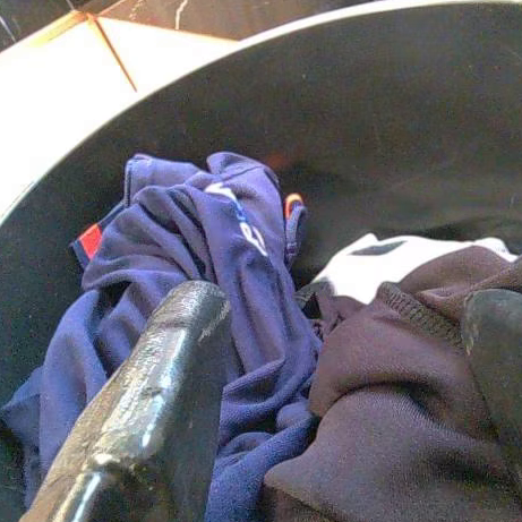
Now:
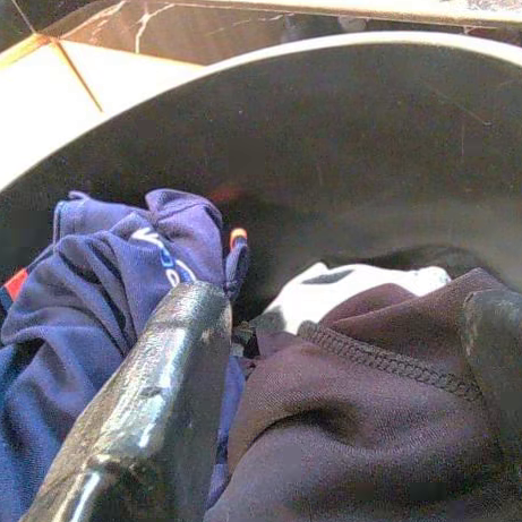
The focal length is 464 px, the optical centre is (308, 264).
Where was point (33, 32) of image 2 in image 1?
[72, 8]
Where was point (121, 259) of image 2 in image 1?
[201, 209]
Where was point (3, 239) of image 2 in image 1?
[74, 195]
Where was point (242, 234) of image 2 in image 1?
[299, 200]
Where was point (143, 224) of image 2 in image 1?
[214, 180]
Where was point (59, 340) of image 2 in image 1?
[147, 282]
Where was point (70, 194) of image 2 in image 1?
[136, 155]
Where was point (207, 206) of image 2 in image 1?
[266, 170]
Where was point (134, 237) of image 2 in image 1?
[208, 191]
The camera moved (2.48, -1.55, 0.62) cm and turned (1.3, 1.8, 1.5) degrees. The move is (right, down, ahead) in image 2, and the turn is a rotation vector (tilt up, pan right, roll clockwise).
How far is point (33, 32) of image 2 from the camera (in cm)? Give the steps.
Match in image 1: (72, 8)
Lens distortion: small
With the camera's turn undone = (72, 8) rotated by (-1.3, -1.8, -1.5) degrees = (50, 24)
Disparity in x = 50 - 33 = 17 px
Pixels from centre = 50 - 308 = -258 px
Depth = (focal length * move right - pixels from centre * move ahead) / disparity = (464 * 2.48 - (-258) * 0.62) / 17 = (1150.72 - (-159.96)) / 17 = 1310.68 / 17 = 77.1 cm
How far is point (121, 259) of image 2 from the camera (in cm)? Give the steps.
Match in image 1: (201, 209)
Lens distortion: small
With the camera's turn undone = (201, 209) rotated by (-1.3, -1.8, -1.5) degrees = (185, 222)
Disparity in x = 185 - 121 = 64 px
Pixels from centre = 185 - 308 = -123 px
Depth = (focal length * move right - pixels from centre * move ahead) / disparity = (464 * 2.48 - (-123) * 0.62) / 64 = (1150.72 - (-76.26)) / 64 = 1226.98 / 64 = 19.2 cm
